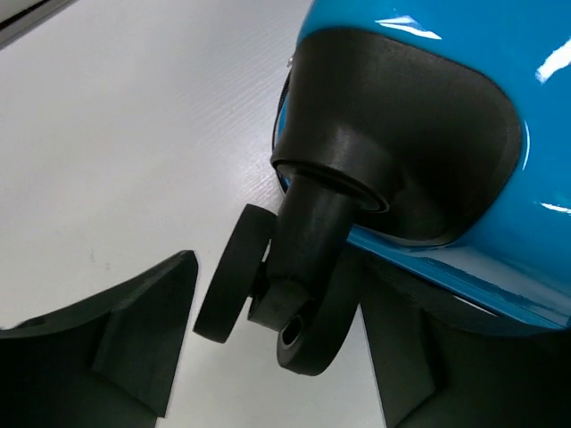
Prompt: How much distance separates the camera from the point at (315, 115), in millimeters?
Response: about 107 mm

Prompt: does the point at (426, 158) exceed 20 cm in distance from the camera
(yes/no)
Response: no

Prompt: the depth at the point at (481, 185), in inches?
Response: about 4.2 in

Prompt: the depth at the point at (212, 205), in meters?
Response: about 0.313 m

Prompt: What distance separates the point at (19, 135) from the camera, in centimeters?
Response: about 31.6 cm

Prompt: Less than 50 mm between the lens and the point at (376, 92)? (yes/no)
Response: no

